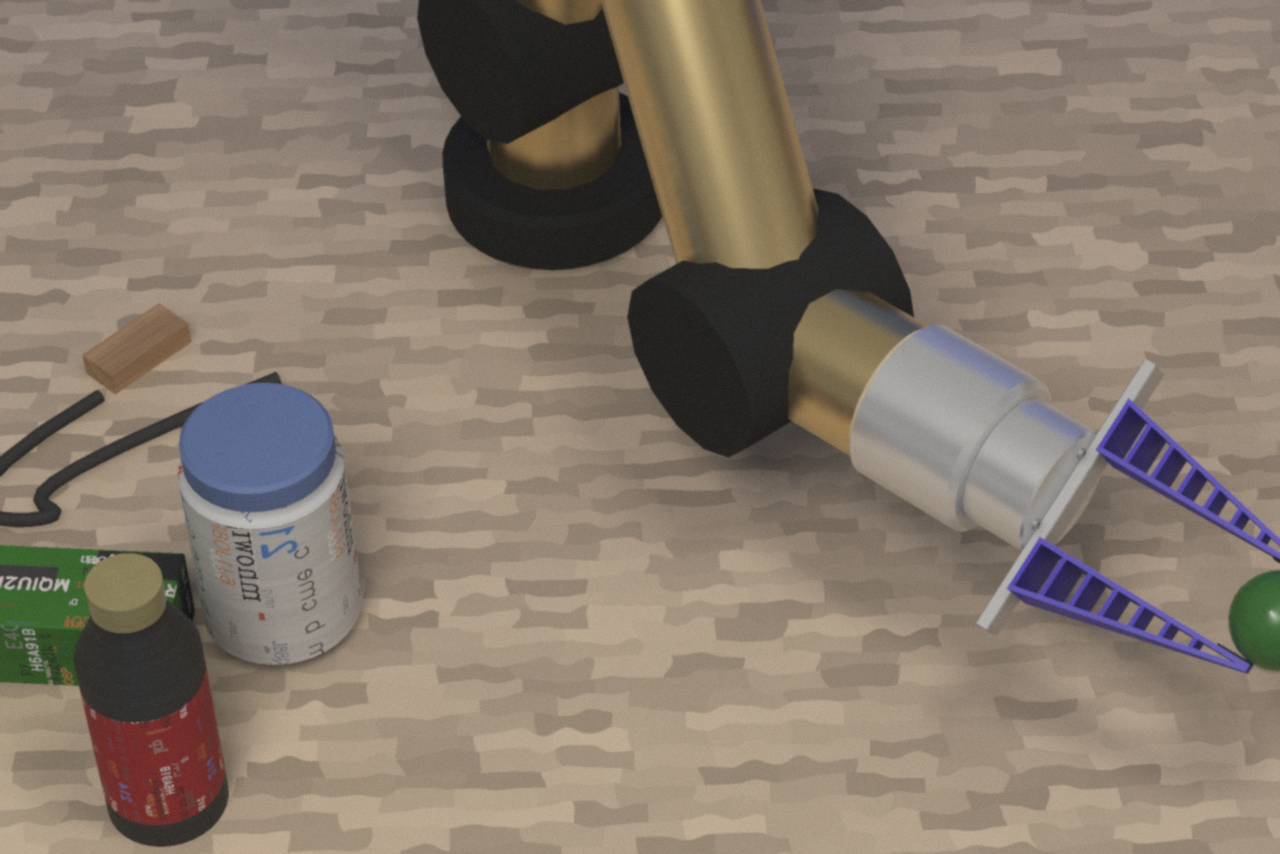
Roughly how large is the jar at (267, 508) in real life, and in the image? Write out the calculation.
Real size ~ 12.4 cm
Opposite edges: (246, 384), (293, 662)
Apparent size = sqrt((293 - 246)**2 + (662 - 384)**2) = 282 px
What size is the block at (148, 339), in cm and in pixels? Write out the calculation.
Real size ~ 5.1 cm
Opposite edges: (93, 378), (180, 318)
Apparent size = sqrt((180 - 93)**2 + (378 - 318)**2) = 106 px
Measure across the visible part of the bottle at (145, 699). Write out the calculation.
Real size ~ 4.9 cm
Opposite edges: (85, 712), (209, 687)
Apparent size = sqrt((209 - 85)**2 + (712 - 687)**2) = 126 px
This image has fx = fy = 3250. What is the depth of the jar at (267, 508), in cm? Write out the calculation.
Depth = focal length * real size / apparent size = 3250 * 12.4 / 282 = 142.9 cm
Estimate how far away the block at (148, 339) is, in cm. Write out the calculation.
Depth = focal length * real size / apparent size = 3250 * 5.1 / 106 = 156.4 cm
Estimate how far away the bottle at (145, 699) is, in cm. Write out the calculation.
Depth = focal length * real size / apparent size = 3250 * 4.9 / 126 = 126.4 cm
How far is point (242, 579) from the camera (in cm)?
136.0
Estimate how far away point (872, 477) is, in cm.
135.0
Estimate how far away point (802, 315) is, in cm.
135.6
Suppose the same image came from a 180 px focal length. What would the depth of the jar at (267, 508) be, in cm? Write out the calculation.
Depth = focal length * real size / apparent size = 180 * 12.4 / 282 = 7.9 cm
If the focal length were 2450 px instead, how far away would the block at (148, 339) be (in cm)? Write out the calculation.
Depth = focal length * real size / apparent size = 2450 * 5.1 / 106 = 117.9 cm
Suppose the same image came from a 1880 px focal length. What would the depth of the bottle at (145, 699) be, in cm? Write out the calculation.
Depth = focal length * real size / apparent size = 1880 * 4.9 / 126 = 73.1 cm
